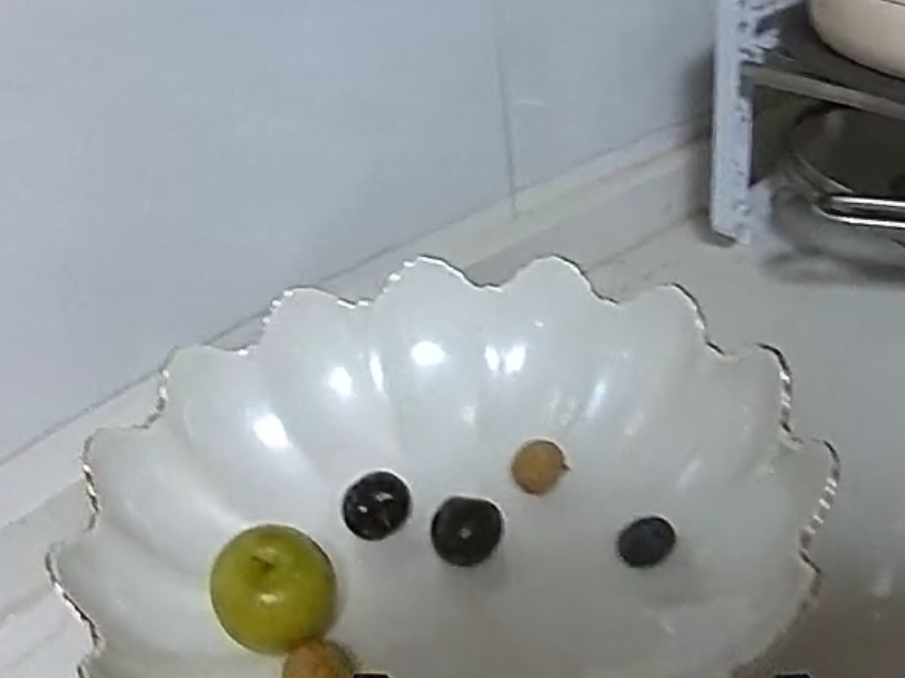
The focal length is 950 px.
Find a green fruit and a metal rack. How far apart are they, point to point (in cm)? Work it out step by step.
Green fruit: pixel (276, 595), depth ≈ 32.3 cm
Metal rack: pixel (783, 71), depth ≈ 47.9 cm
Offset in the image plane ≈ 33.7 cm
Depth offset = 47.9 - 32.3 = 15.6 cm
Total distance = √(offset in the image plane² + depth offset²) = √(33.7² + 15.6²) = 37.1 cm
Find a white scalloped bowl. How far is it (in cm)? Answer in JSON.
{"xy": [430, 378], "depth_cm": 44.2}
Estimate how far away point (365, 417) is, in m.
0.434
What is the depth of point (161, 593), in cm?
34.3
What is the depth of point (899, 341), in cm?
50.5
